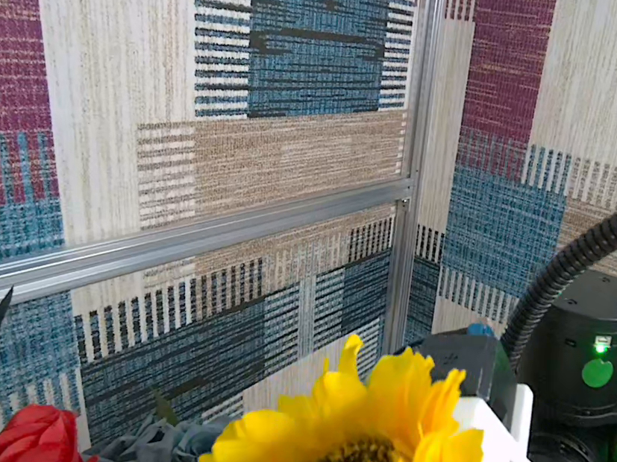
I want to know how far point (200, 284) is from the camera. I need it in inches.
around 28.1 inches
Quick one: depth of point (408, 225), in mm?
around 958 millimeters
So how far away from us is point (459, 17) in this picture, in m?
around 0.804 meters
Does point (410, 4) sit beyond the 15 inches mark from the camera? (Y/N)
Y
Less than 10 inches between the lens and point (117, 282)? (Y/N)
N
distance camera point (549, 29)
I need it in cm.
around 69.0 centimeters
